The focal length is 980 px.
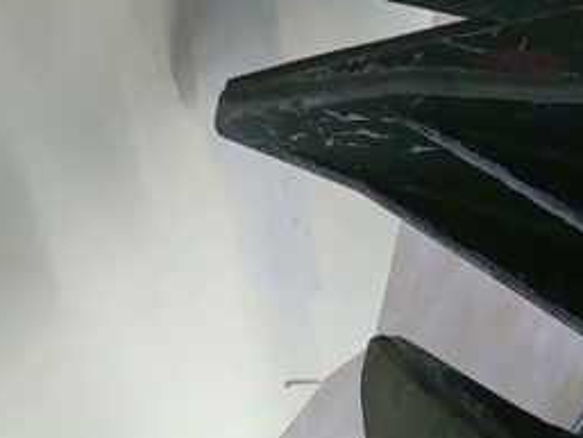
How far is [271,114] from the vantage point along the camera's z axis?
0.555 ft

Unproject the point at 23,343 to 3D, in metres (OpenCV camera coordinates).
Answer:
(-0.050, 0.023, 0.176)

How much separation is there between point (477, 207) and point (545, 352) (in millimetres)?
278

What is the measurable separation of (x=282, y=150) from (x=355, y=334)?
11.8 centimetres

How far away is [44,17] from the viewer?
0.511 feet

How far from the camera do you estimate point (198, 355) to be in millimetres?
226

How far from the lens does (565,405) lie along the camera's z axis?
493 mm

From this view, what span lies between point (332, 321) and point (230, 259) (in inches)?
2.31

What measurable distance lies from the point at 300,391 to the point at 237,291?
0.176ft

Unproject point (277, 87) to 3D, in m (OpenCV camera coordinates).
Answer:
(-0.003, -0.022, 0.165)

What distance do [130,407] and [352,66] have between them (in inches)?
3.70

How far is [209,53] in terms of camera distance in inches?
7.62

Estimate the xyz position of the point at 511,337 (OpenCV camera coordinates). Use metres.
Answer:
(0.081, 0.045, 0.397)

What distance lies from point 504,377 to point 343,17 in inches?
8.70

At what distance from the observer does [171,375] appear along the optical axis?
0.219 meters

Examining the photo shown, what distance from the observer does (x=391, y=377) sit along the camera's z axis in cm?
13.8

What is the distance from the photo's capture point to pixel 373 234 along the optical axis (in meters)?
0.274

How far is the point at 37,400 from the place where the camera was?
0.606 ft
